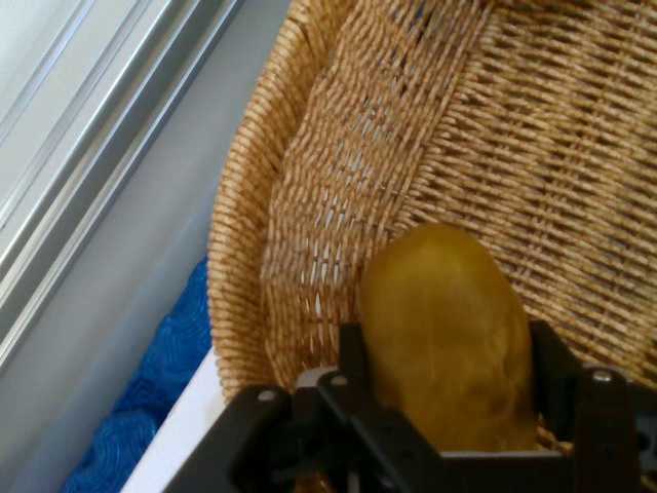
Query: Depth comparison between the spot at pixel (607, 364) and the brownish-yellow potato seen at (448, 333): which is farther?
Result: the spot at pixel (607, 364)
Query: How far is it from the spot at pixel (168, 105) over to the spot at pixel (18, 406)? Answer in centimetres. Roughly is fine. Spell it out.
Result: twenty-six centimetres
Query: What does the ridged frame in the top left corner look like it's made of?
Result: It looks like metal or plastic.
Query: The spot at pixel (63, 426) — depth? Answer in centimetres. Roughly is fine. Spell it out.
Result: fifty-three centimetres
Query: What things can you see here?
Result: Woven basket, potato-like object, black gripper, blue textured material, white surface, pale ridged frame
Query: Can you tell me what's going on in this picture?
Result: A black gripper holds a brownish-yellow, potato-like object over a woven tan basket, with something blue and a pale ridged frame off to the left.
